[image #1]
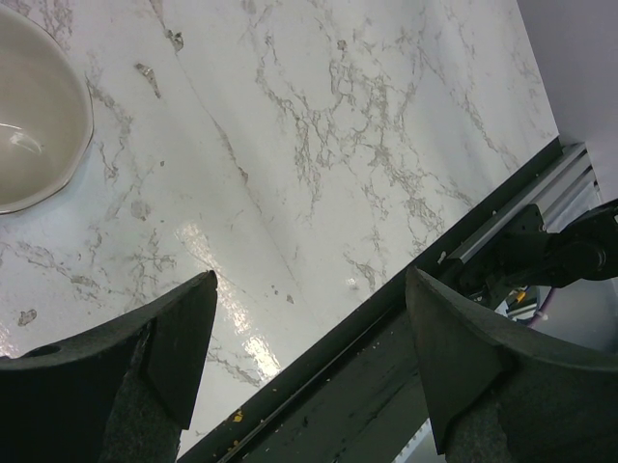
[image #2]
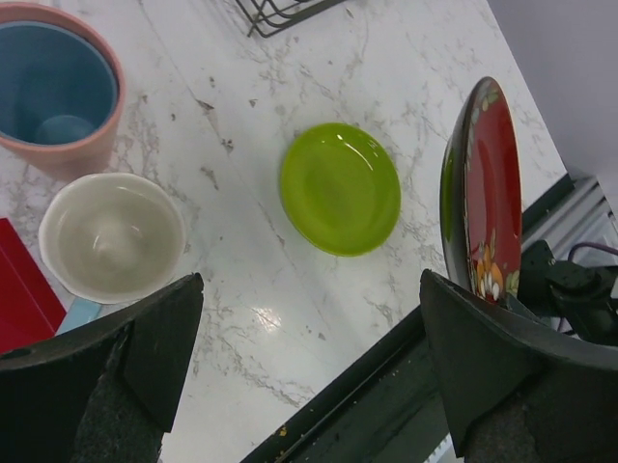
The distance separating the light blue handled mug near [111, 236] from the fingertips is 9.9 inches.
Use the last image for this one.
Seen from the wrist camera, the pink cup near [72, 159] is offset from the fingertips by 5.9 inches to the left.
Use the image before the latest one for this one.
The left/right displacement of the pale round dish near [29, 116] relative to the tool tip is 6.7 inches to the left.
